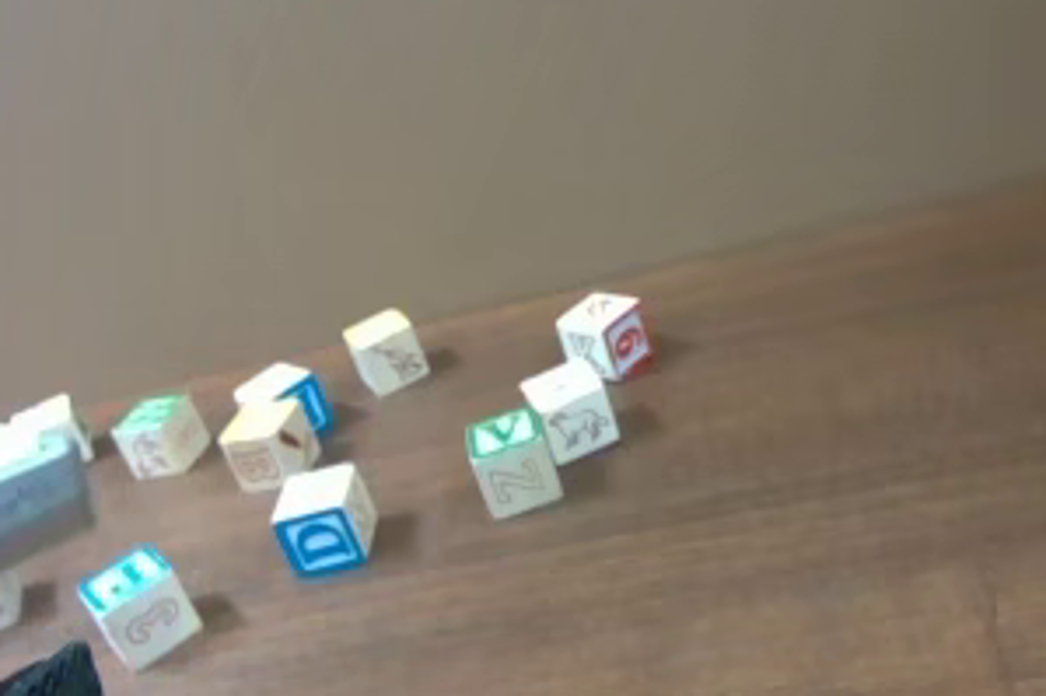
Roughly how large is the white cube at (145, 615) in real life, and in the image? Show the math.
Actual size ≈ 3.9 cm
Opposite edges: (112, 563), (167, 648)
Apparent size = √((167 − 112)² + (648 − 563)²) = 101 px
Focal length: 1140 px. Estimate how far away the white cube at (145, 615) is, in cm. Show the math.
Depth = focal length × actual size / apparent size = 1140 × 3.9 / 101 = 44.0 cm
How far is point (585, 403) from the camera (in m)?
0.475
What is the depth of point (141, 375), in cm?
67.3
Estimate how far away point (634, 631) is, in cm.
37.7
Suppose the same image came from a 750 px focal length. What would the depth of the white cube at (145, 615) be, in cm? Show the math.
Depth = focal length × actual size / apparent size = 750 × 3.9 / 101 = 29.0 cm
